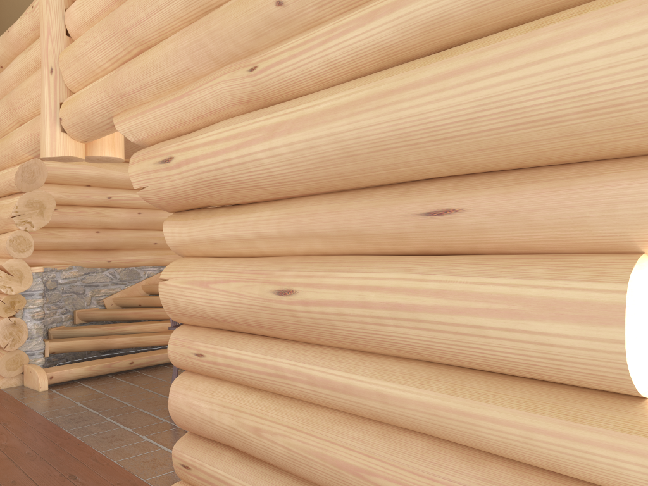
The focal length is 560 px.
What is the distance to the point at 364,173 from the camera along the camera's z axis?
2502 mm

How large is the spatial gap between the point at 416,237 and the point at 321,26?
1170 millimetres

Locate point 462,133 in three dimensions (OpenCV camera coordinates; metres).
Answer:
(0.51, -0.40, 2.05)

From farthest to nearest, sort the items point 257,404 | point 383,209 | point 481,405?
point 257,404
point 383,209
point 481,405

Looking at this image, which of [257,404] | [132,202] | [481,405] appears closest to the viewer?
[481,405]

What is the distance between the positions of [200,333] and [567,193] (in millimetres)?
2438

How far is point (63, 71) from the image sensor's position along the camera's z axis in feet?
17.3

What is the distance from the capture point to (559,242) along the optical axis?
1942mm

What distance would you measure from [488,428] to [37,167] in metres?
6.10

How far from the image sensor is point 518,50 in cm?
187

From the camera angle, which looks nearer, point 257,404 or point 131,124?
point 257,404

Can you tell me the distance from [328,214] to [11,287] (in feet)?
19.3

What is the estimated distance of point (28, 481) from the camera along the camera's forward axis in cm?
411

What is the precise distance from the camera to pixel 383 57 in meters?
2.48

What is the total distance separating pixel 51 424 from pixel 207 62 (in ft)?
13.2

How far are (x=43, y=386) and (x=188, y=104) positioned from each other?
4.89 meters

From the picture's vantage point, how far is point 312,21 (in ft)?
9.19

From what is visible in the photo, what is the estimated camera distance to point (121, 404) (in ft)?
20.2

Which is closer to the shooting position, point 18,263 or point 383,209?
point 383,209

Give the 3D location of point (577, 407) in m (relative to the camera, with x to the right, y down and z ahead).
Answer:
(0.82, 0.54, 1.83)

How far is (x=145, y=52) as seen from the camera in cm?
408

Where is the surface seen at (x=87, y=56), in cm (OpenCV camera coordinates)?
(-204, -161, 484)

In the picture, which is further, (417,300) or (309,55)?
(309,55)
